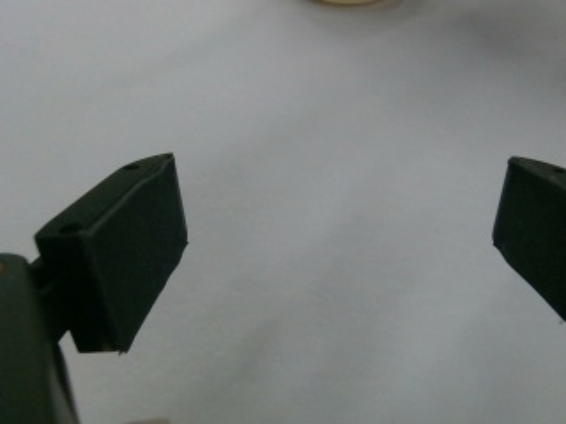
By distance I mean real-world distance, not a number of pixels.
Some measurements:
How distant is point x=453, y=37 from point x=298, y=239? No need to be exact. Approximately 0.18 m.
How far does the camera sit from point x=82, y=103? No need to be exact. Approximately 0.23 m.
depth from camera for point x=365, y=45
No need to be exact. Approximately 0.24 m.
Point x=453, y=37 is how far from the camera? No need to be exact. Approximately 0.24 m.
How far from the camera would you say point x=411, y=354 is? No need to be exact. Approximately 0.15 m.
Estimate depth: point x=298, y=239. No need to be exact. Approximately 0.18 m.
Camera-to-point x=85, y=227 range? No need to be exact. Approximately 0.07 m.
